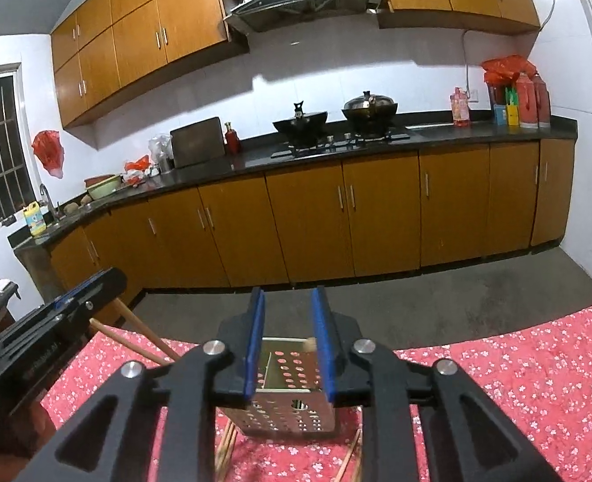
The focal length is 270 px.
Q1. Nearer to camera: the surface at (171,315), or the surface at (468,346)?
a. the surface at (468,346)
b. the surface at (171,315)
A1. a

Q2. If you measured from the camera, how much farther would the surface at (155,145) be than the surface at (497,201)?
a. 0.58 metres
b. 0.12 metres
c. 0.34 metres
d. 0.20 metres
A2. a

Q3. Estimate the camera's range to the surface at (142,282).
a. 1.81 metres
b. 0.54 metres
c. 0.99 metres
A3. a

